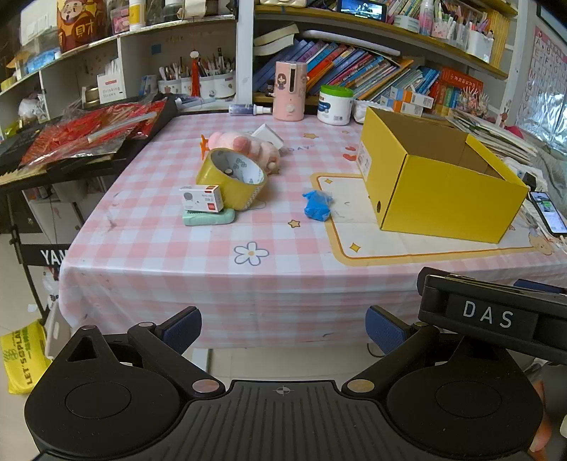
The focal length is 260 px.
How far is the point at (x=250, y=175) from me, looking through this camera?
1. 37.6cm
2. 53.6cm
1
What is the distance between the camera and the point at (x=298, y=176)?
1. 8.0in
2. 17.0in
2
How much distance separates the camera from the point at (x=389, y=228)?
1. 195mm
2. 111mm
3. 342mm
3
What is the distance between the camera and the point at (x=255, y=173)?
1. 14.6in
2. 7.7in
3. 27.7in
1
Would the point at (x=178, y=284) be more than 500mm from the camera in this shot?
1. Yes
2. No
2
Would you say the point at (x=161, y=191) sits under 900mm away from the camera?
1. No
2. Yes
2
